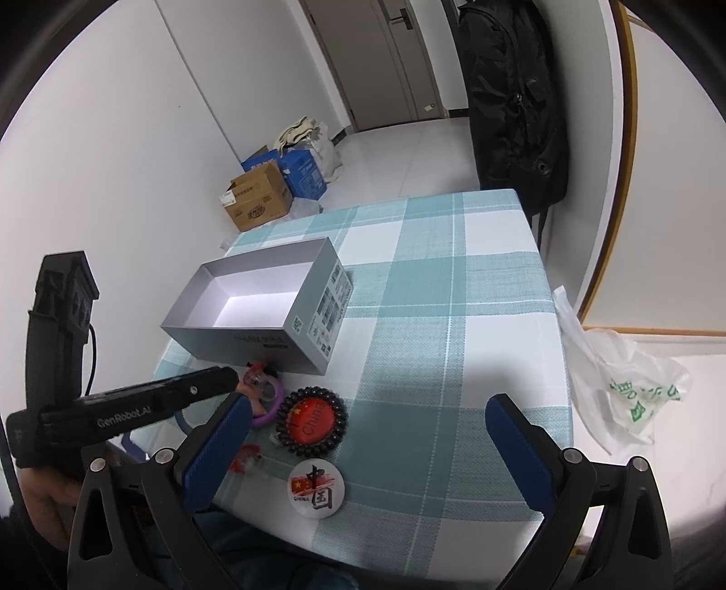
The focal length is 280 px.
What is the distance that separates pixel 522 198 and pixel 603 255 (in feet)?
0.583

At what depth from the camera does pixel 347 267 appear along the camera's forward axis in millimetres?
294

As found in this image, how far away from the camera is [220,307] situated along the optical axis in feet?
1.045

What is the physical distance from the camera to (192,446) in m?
0.065

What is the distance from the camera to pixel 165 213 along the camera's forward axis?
0.855 metres

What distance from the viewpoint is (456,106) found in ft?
5.854

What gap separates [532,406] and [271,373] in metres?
0.195

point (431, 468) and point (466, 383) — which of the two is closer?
point (431, 468)

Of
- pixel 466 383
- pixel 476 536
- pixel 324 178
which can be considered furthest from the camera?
pixel 324 178

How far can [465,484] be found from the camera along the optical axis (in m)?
0.134

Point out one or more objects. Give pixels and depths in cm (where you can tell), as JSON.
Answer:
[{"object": "black bag", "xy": [513, 100], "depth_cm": 27.8}, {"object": "box", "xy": [254, 341], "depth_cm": 19.3}, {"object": "red badge", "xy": [313, 420], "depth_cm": 18.6}, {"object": "plastic bag", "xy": [626, 395]}, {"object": "checked tablecloth", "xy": [454, 318], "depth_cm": 21.1}, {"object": "white badge", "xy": [316, 493], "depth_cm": 15.2}]

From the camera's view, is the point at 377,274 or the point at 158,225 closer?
the point at 377,274

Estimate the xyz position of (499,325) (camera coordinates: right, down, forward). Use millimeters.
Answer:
(97, 8, 193)

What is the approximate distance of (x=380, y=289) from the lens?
258 mm

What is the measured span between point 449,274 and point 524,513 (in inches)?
7.80

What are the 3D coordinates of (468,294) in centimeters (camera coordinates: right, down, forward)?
(8.2, -1.7, 22.1)

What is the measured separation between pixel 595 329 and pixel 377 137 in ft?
7.002

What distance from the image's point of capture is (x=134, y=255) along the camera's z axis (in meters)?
0.754
